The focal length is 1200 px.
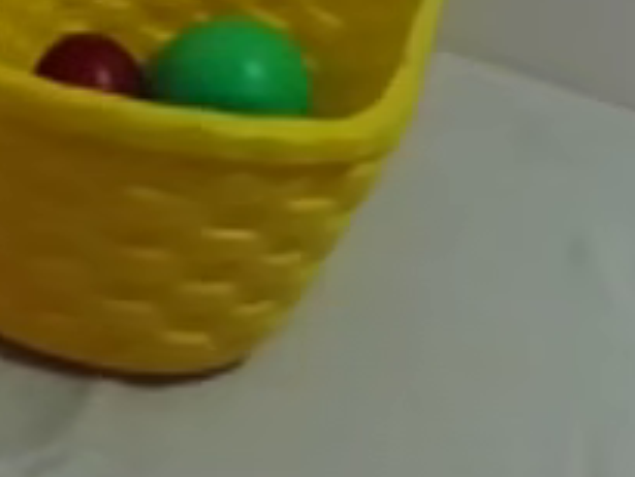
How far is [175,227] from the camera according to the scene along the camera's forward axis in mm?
346

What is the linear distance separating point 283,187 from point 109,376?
0.334 ft

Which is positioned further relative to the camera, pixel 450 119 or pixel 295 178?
pixel 450 119

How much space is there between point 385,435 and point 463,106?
0.258 m

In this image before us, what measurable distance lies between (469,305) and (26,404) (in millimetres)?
182

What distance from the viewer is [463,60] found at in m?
0.664

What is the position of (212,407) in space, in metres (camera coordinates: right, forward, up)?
(-0.035, 0.397, -0.056)

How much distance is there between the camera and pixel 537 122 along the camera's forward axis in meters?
0.617

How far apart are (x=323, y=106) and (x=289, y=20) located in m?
0.060

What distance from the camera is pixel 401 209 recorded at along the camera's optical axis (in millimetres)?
524

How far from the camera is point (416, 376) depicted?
1.412ft

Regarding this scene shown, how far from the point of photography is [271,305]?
0.386m

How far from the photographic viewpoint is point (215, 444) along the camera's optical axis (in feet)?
1.258

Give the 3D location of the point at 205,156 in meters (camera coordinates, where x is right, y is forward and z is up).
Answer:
(-0.030, 0.326, 0.022)

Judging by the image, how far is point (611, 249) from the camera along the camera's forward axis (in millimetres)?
527

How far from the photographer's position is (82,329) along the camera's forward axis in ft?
1.234

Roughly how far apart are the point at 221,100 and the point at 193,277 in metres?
0.112

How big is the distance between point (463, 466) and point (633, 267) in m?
0.167

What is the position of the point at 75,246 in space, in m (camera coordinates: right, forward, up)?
(-0.071, 0.351, -0.002)
